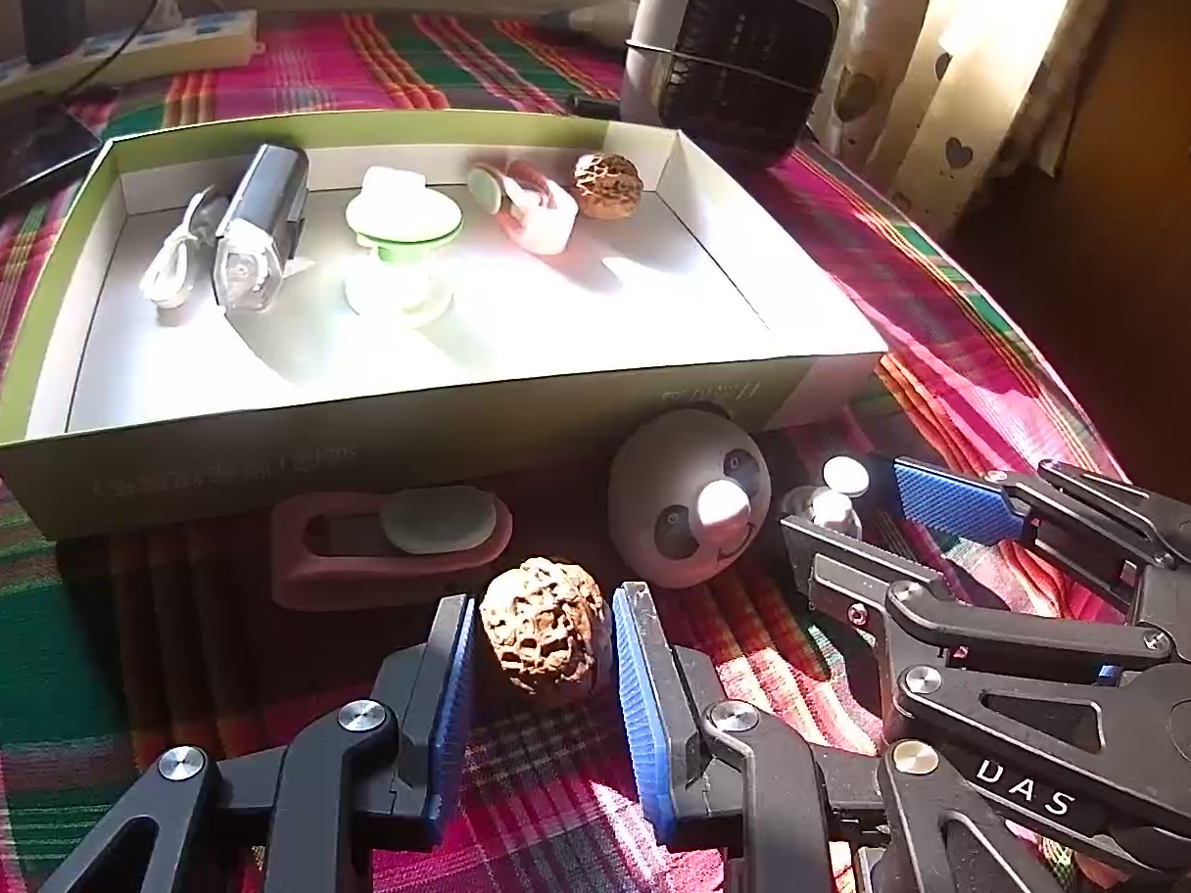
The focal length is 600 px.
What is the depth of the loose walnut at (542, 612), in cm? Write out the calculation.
True size ≈ 2.9 cm
Endpoints: (538, 557), (550, 705)
Apparent size = √((550 − 538)² + (705 − 557)²) = 148 px
Distance = focal length × true size ÷ apparent size = 600 × 2.9 ÷ 148 = 11.8 cm
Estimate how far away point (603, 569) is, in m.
0.14
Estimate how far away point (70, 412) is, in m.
0.13
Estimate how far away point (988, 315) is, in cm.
31.5
